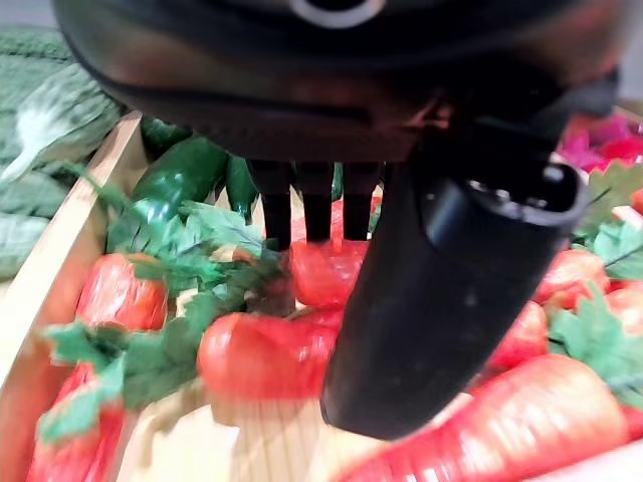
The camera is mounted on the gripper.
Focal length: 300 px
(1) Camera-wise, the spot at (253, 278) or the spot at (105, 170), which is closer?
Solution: the spot at (253, 278)
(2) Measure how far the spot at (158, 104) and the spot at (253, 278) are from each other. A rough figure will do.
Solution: 11 cm
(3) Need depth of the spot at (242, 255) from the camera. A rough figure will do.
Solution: 16 cm
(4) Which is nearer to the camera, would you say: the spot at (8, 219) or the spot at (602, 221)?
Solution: the spot at (8, 219)
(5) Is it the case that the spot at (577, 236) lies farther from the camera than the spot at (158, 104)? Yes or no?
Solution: yes
